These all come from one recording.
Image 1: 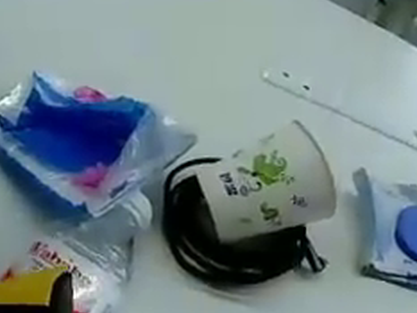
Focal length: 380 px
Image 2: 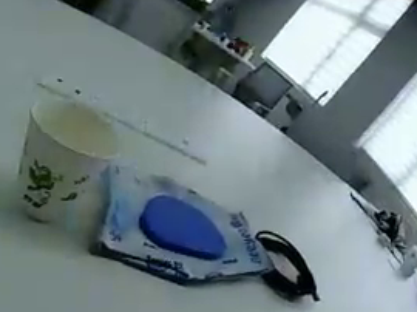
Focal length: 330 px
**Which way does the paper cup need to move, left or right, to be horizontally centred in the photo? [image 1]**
left

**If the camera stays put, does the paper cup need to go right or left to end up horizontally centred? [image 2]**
right

